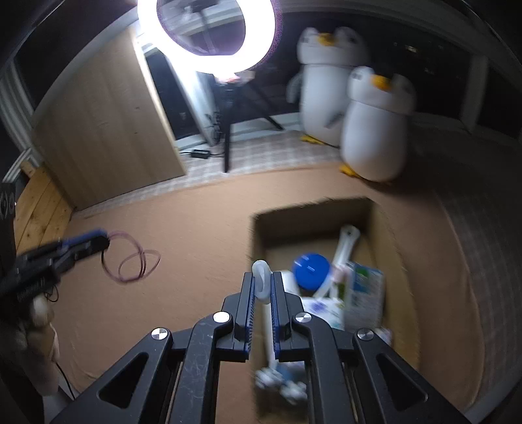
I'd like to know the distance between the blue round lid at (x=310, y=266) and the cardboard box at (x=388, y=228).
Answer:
112 millimetres.
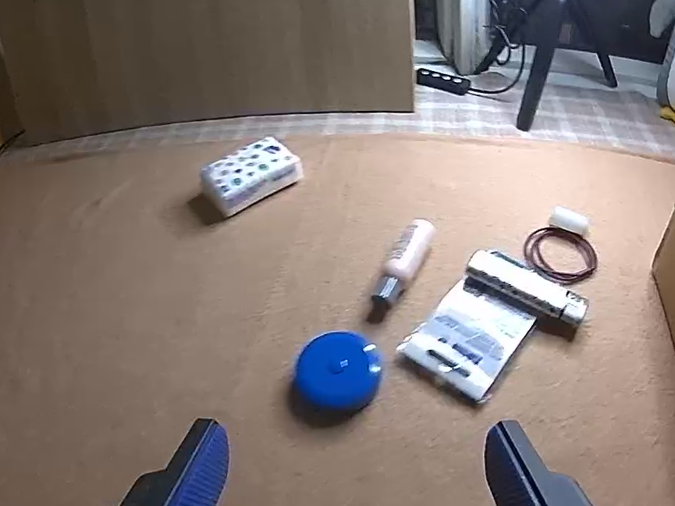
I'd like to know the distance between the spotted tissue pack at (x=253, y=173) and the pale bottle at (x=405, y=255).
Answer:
154 millimetres.
